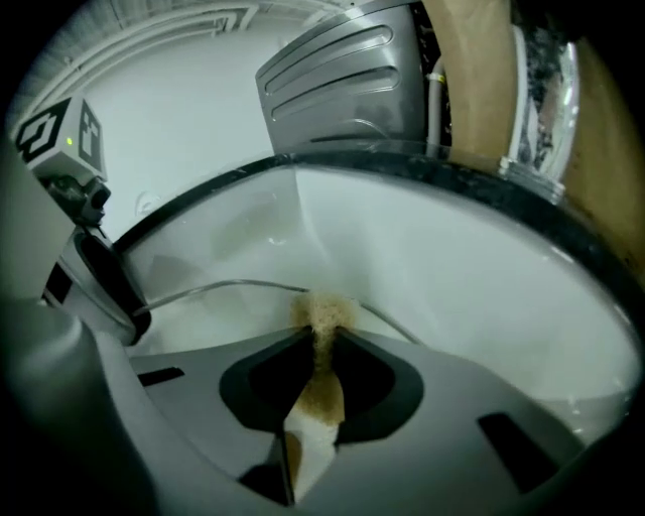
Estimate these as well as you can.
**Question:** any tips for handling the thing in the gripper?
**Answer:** Keep a firm grip on the pale handle end and press the tan, rough end lightly against the surface.

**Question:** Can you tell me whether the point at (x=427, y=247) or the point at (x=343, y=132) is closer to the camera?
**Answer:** point at (x=427, y=247)

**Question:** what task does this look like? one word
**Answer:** cleaning

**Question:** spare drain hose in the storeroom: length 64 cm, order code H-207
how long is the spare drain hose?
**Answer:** 64 cm

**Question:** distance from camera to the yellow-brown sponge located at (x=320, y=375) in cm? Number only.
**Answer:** 10.3

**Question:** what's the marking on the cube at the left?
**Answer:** black and white square tag pattern

